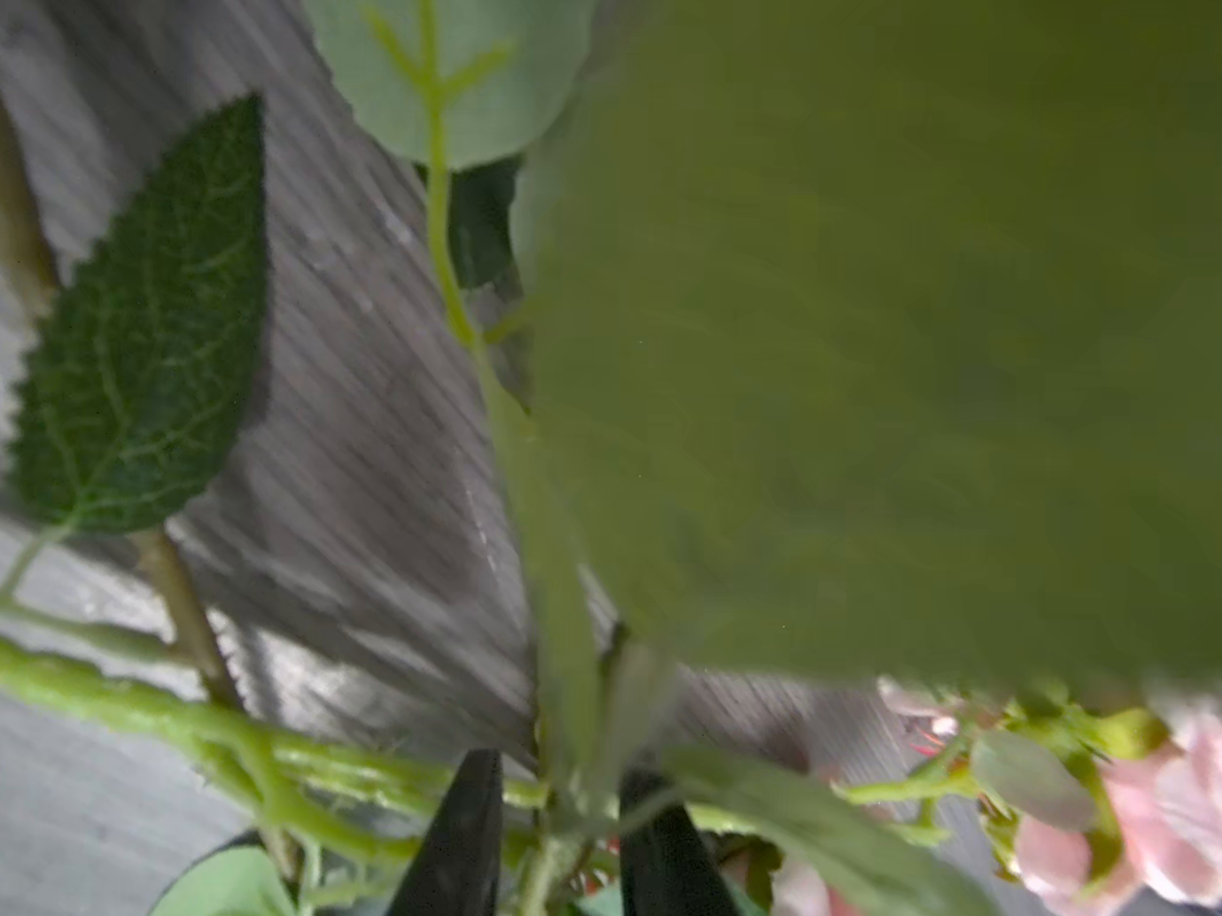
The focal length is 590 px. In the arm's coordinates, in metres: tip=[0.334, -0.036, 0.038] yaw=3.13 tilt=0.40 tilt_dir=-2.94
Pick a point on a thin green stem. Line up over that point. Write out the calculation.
Thin green stem: pixel (544, 859)
Where the gripper would land: (494, 667)
Error right in the image ≈ 0.000 m
Error up in the image ≈ -0.021 m
Image right, in the arm's axes = (cos(yaw), sin(yaw)) = (cos(3.13), sin(3.13)) = (-1.000, 0.012)
Image up, in the arm's axes = (-sin(yaw), cos(yaw)) = (-0.012, -1.000)
Move = error right * image right + error up * image up = 0.000 * (-1.000, 0.012) + (-0.021) * (-0.012, -1.000) = (0.000, 0.021) m
Goal = tip + move = (0.334, -0.036) + (0.000, 0.021) = (0.334, -0.015) m
Length of the move = sqrt(0.000^2 + 0.021^2) = 0.021 m
Lined up before moving (within 0.02 m)? 0.021 >= 0.02, so no
